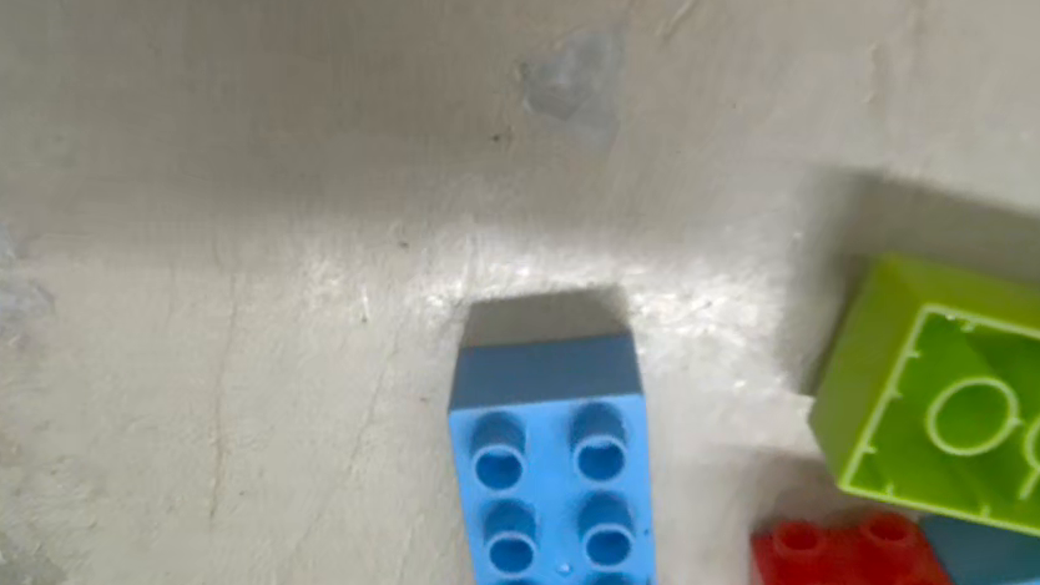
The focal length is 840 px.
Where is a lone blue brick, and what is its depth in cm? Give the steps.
Position in the image: (555, 535)
Edge pixels: (469, 539), (653, 522)
Apparent size = sqrt((653 - 469)^2 + (539 - 522)^2) = 185 px
Actual size ≈ 3.1 cm
Depth = focal length * actual size / apparent size = 840 * 3.1 / 185 = 14.1 cm
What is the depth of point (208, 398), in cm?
15.5
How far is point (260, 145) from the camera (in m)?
0.14
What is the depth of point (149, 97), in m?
0.13
